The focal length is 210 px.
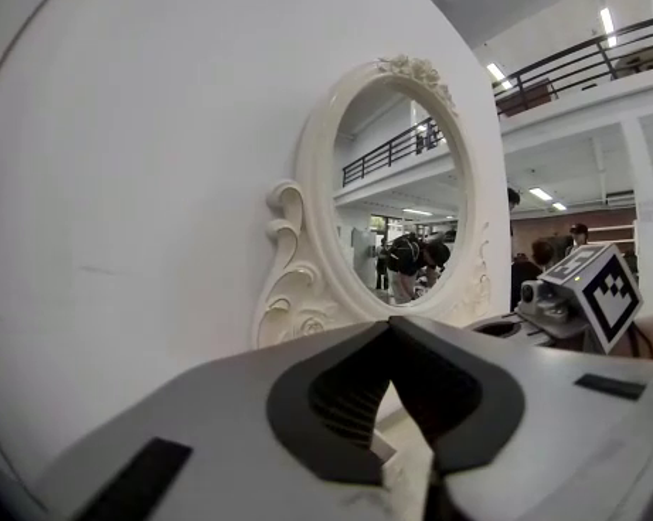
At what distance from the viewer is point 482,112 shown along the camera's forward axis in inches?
23.23

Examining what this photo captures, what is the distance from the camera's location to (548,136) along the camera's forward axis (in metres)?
1.319

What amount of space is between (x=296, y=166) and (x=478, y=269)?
597mm

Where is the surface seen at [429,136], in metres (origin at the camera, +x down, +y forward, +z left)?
(-0.338, 0.470, -0.274)

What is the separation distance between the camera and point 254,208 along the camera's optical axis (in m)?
0.337

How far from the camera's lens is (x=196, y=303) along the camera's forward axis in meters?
0.324

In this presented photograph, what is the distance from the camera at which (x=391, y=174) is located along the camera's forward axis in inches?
17.14

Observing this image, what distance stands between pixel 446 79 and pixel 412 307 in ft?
2.440

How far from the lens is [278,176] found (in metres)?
0.339

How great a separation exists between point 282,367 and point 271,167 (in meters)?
0.331

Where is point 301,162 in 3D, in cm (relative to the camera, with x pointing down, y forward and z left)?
(-15.9, 32.9, 4.7)

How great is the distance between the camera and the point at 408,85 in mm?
396

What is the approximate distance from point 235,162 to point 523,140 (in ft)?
9.841

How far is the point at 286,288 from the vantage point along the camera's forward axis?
1.149ft

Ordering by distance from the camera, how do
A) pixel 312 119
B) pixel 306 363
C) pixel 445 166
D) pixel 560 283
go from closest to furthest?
1. pixel 306 363
2. pixel 560 283
3. pixel 312 119
4. pixel 445 166

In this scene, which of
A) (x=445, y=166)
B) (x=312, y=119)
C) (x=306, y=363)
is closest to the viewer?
(x=306, y=363)

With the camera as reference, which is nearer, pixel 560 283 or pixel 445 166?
pixel 560 283

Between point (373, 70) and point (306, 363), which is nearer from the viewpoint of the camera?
point (306, 363)

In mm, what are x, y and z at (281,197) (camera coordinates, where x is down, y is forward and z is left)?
(-96, 328, 73)

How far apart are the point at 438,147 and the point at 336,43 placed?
38.7 cm

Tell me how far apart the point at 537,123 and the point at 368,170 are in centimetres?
288.8

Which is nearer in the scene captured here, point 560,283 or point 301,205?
point 560,283

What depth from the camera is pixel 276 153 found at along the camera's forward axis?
1.102ft
